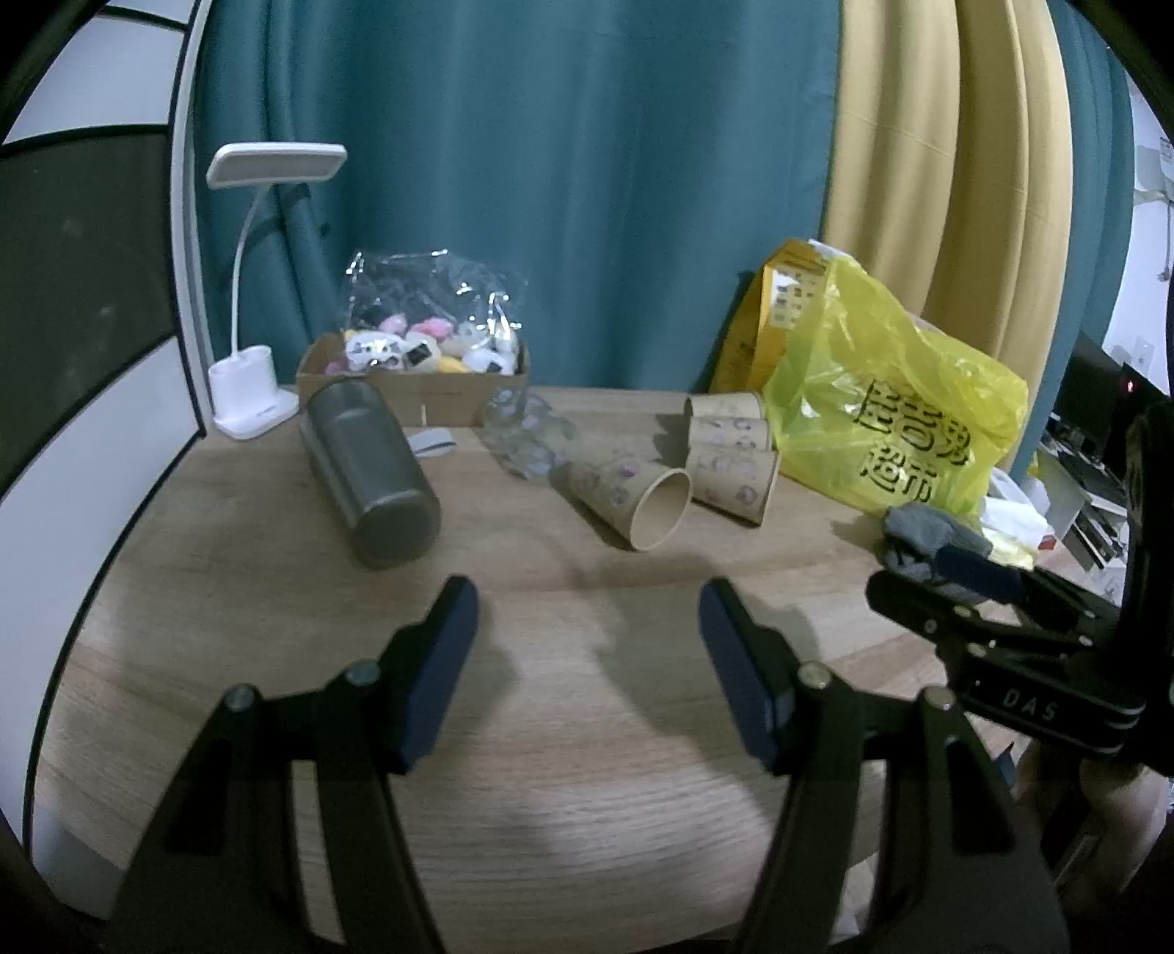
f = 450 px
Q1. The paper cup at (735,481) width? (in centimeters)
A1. Somewhere near 5.4 cm.

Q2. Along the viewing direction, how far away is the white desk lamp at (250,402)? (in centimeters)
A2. That's 40.8 cm.

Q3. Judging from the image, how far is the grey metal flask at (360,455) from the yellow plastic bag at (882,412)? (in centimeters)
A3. 50.8 cm

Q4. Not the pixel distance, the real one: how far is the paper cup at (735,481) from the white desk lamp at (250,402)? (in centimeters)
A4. The distance is about 52.1 cm.

